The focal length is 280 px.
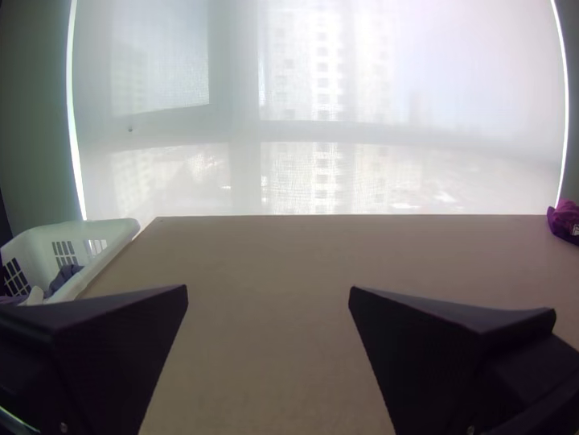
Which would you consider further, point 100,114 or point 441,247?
point 100,114

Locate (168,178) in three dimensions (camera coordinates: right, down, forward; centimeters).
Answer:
(-34.1, -11.2, 72.8)

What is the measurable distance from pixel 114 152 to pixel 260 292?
682 millimetres

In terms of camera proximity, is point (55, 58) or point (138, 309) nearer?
point (138, 309)

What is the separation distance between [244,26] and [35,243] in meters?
0.73

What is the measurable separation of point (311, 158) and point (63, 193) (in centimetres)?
83.9

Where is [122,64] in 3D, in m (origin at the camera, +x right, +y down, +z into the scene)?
(-0.466, -0.444, 0.600)

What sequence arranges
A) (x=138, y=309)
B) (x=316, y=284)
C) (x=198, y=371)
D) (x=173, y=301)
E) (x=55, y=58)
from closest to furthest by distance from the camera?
(x=138, y=309)
(x=173, y=301)
(x=198, y=371)
(x=316, y=284)
(x=55, y=58)

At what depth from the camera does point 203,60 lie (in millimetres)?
619

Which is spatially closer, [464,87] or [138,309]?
[138,309]

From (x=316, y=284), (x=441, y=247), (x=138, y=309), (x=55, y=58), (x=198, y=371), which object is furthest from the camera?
(x=55, y=58)

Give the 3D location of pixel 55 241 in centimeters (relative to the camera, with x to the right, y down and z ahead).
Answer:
(-48.7, 4.8, 42.5)

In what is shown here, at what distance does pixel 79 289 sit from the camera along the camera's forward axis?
0.27m

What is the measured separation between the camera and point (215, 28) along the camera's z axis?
59.0cm

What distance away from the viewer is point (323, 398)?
17.5cm

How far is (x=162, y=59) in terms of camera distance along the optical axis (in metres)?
0.61

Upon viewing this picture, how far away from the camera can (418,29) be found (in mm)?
600

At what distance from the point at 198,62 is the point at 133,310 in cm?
73.2

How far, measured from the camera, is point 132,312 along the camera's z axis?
0.06 meters

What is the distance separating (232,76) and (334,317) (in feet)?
2.06

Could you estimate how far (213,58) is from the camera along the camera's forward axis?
0.62 m

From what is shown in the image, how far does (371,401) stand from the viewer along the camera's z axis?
0.17 metres

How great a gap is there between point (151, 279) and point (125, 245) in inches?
5.04
